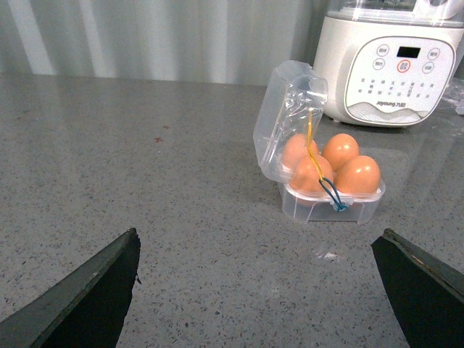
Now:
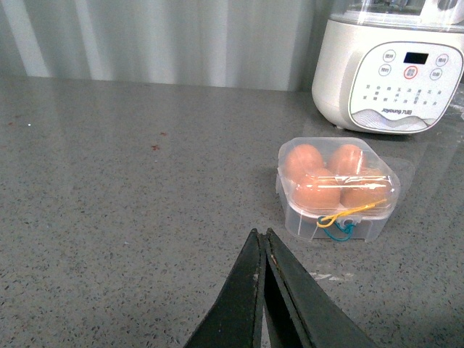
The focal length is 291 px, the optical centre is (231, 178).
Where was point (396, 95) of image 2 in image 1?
[390, 88]
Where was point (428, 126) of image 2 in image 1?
[421, 118]
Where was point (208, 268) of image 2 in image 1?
[209, 246]
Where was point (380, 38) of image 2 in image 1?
[375, 33]
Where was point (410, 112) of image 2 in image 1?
[404, 104]
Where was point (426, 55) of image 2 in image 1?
[418, 49]
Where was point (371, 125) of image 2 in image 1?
[366, 117]
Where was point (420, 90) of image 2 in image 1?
[413, 84]
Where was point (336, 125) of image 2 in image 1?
[332, 119]
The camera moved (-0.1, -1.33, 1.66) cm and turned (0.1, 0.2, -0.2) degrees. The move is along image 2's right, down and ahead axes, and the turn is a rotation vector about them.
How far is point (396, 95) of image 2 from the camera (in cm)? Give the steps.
Match in image 1: (390, 88)
Lens distortion: small
With the camera's turn undone = (390, 88) rotated by (-0.1, -0.2, 0.2) degrees = (389, 89)
Shift in x = 389 - 396 = -7 px, too small to triangulate
Estimated depth: about 42.1 cm
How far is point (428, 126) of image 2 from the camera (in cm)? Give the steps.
Match in image 1: (421, 118)
Lens distortion: small
With the camera's turn undone = (421, 118) rotated by (-0.1, -0.2, 0.2) degrees = (420, 119)
Shift in x = 420 - 428 = -8 px, too small to triangulate
Estimated depth: about 44.5 cm
